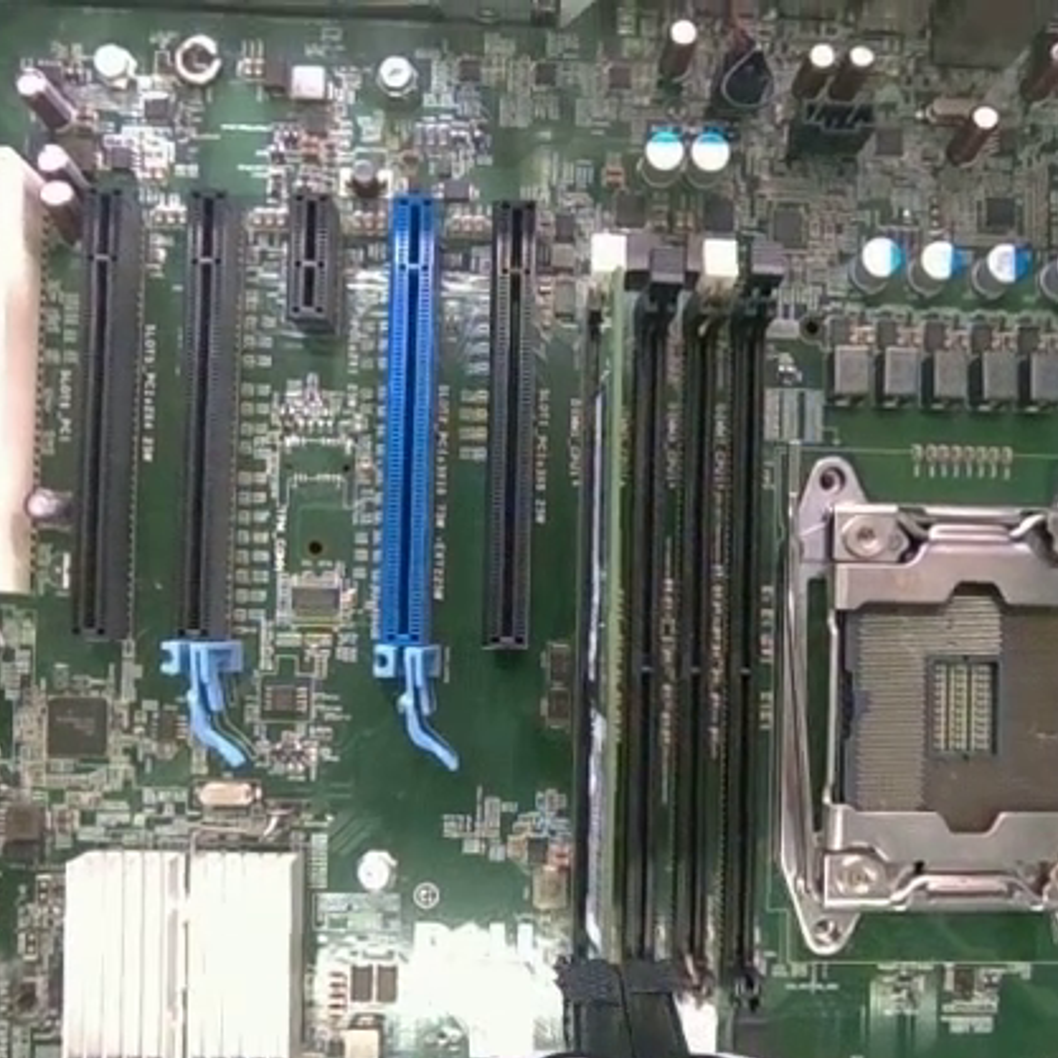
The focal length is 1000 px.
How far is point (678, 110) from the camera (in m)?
0.212
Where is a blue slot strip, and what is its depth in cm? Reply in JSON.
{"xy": [404, 653], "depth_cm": 19.6}
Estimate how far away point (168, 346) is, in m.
0.206
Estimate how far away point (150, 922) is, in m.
0.194
